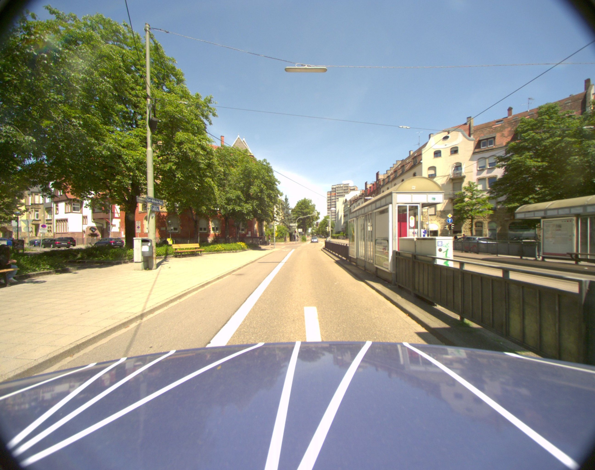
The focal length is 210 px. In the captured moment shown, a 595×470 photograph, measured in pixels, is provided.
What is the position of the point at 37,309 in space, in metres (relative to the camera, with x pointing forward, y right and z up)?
(4.44, -5.53, -1.53)

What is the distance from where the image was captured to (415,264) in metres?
4.56

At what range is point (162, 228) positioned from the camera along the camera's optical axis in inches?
1211

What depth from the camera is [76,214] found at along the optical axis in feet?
135

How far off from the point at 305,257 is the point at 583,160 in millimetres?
20615

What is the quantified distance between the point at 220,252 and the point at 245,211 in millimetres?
5287

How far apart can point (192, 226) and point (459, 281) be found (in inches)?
1441

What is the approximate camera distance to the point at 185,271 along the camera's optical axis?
9.32 metres

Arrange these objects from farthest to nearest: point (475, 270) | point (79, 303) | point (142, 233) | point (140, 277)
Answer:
point (142, 233), point (475, 270), point (140, 277), point (79, 303)

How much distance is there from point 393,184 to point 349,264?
158 ft

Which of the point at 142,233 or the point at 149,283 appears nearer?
the point at 149,283

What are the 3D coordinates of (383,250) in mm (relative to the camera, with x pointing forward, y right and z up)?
(6021, 2451, -365)

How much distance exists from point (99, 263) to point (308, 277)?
34.2ft

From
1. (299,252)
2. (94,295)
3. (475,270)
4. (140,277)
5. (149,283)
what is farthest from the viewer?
(299,252)

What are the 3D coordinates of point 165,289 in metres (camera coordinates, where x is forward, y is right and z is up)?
(6.30, -4.03, -1.58)

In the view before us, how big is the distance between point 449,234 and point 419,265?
132ft

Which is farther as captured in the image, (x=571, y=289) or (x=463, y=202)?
(x=463, y=202)

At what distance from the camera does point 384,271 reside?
6.07 m

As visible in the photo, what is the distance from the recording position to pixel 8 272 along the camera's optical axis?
5508 millimetres

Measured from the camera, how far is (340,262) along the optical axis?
1211 centimetres

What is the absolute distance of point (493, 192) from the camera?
865 inches

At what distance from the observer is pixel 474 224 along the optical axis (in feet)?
114

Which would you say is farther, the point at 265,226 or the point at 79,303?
the point at 265,226
